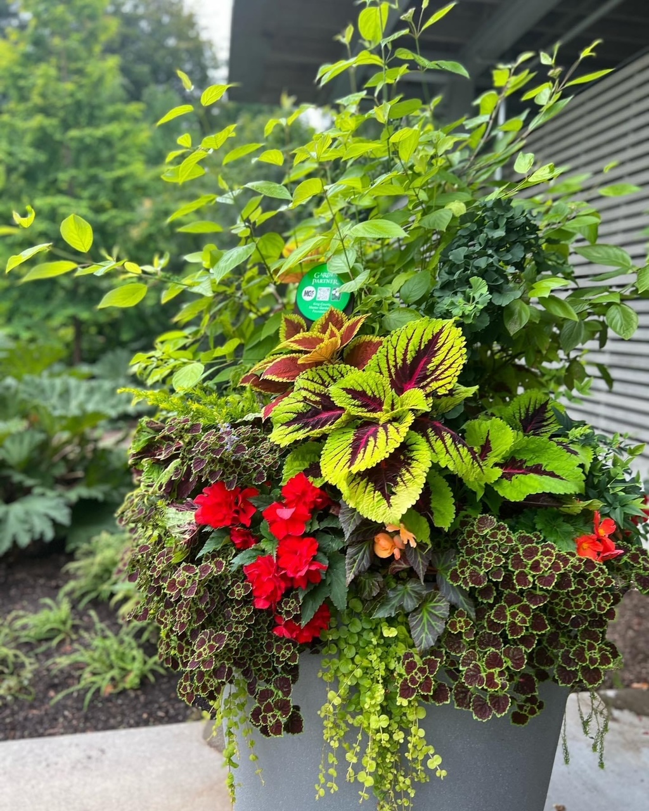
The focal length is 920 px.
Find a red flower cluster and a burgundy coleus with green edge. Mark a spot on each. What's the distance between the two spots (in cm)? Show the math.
Red flower cluster: at (288, 546), depth: about 116.1 cm
Burgundy coleus with green edge: at (414, 430), depth: about 119.0 cm
Difference across the image: about 21.9 cm
Depth difference = 119.0 - 116.1 = 2.9 cm
Distance = sqrt(difference across the image^2 + depth difference^2) = sqrt(21.9^2 + 2.9^2) = 22.1 cm
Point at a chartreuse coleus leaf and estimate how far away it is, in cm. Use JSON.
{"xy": [371, 428], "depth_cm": 116.0}
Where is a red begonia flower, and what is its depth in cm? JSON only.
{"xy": [225, 506], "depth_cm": 122.0}
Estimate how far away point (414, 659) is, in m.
1.13
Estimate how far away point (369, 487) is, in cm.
112.6
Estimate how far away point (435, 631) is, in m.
1.12
